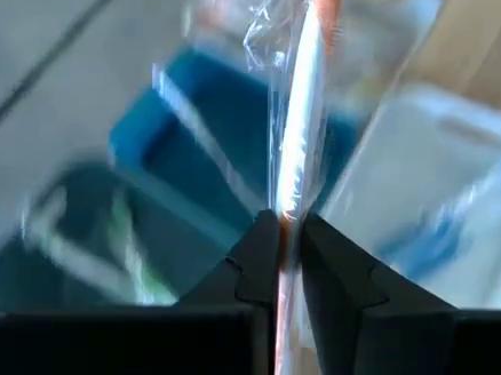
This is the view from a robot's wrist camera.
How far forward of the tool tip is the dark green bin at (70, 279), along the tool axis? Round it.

7 inches

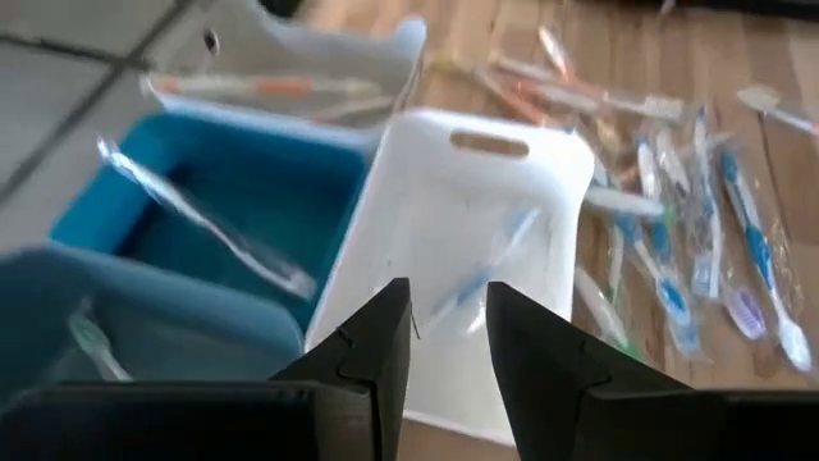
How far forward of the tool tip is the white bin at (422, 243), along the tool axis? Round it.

8 inches

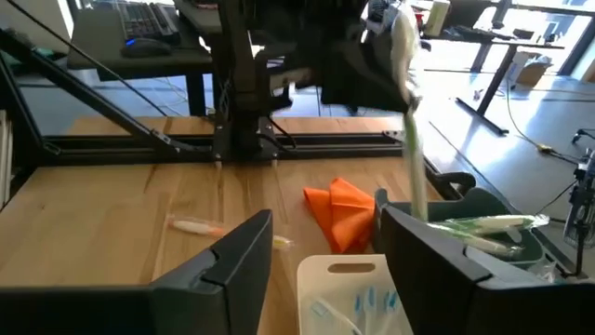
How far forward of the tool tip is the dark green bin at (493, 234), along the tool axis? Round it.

11 inches

